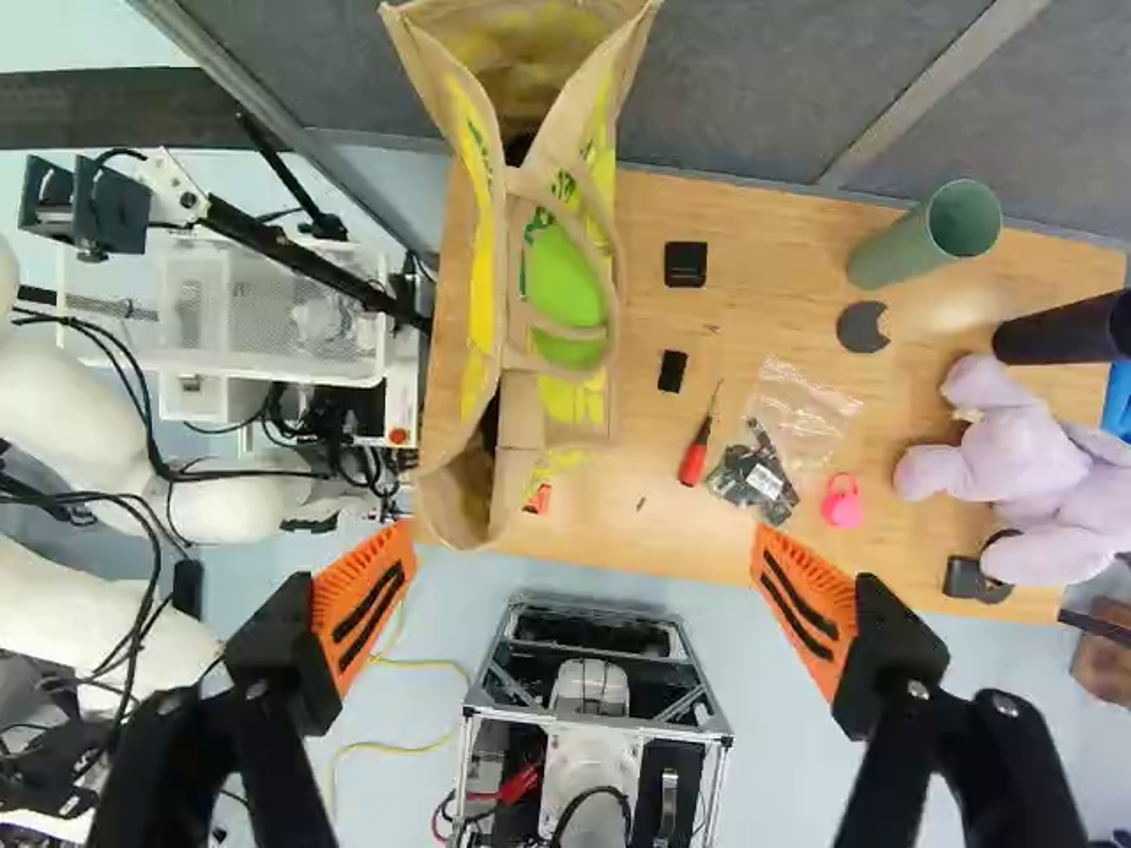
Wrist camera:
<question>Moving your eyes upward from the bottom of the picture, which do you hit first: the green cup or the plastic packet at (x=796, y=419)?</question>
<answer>the plastic packet</answer>
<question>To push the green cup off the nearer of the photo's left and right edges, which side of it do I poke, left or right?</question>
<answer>left</answer>
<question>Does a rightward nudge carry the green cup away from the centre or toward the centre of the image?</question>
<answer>away from the centre</answer>
